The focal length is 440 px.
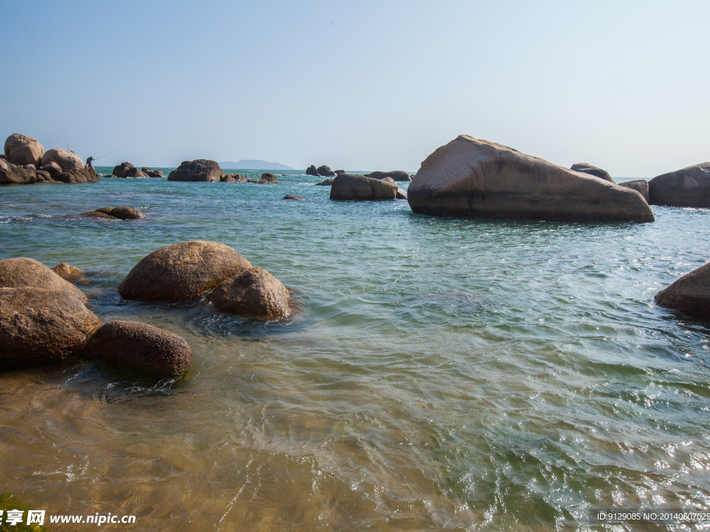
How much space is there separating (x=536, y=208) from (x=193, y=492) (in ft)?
42.5

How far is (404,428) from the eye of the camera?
8.67ft

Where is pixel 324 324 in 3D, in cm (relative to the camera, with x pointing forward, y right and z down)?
(448, -31, 60)

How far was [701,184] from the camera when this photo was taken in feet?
58.6

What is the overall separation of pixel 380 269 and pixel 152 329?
388 cm

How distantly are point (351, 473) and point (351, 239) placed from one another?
306 inches

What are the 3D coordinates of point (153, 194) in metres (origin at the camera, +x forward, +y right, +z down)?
(22.62, -10.28, -3.66)

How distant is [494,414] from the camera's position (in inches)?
109

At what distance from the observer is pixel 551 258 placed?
765 cm

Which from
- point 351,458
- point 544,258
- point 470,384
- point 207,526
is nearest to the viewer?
point 207,526

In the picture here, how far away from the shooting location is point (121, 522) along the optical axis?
197 centimetres

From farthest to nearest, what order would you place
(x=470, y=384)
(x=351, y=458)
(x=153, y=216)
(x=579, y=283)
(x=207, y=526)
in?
(x=153, y=216), (x=579, y=283), (x=470, y=384), (x=351, y=458), (x=207, y=526)

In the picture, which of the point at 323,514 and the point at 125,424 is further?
the point at 125,424

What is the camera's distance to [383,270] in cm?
674

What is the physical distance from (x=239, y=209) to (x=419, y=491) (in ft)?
49.9

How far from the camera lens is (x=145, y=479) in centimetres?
222

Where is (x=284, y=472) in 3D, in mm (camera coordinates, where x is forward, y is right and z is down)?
(2292, -369, 1080)

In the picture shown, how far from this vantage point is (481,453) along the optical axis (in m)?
2.40

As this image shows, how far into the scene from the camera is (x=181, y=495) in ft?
6.98

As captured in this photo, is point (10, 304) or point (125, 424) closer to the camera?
point (125, 424)

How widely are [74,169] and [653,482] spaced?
38528 mm

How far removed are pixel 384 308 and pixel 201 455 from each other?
282 cm

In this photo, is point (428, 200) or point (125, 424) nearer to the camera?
point (125, 424)
